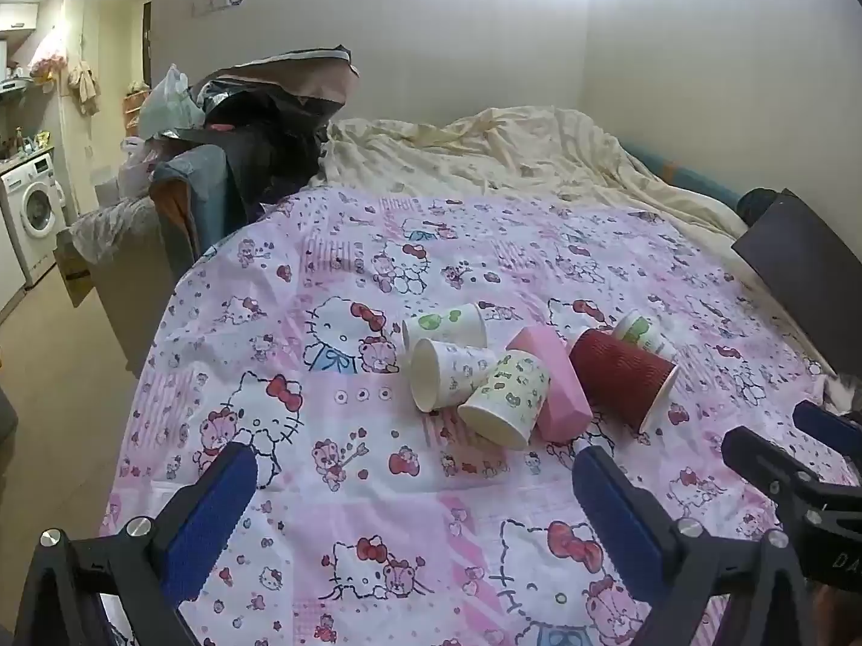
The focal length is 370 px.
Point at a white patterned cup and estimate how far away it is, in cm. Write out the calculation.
Position in the image: (446, 374)
Edges: (446, 406), (456, 344)
Apparent size = √((456 - 446)² + (406 - 344)²) = 63 px
Real size ≈ 5.8 cm
Distance from the camera = focal length · real size / apparent size = 370 · 5.8 / 63 = 34.1 cm
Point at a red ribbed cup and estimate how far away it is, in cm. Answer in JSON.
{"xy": [624, 379], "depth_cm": 34.5}
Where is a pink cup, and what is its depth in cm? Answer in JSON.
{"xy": [567, 415], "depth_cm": 31.8}
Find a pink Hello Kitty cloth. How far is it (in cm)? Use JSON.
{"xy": [396, 554], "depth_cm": 24.6}
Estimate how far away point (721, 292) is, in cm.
61.9
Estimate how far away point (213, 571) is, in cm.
20.1
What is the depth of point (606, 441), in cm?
34.5
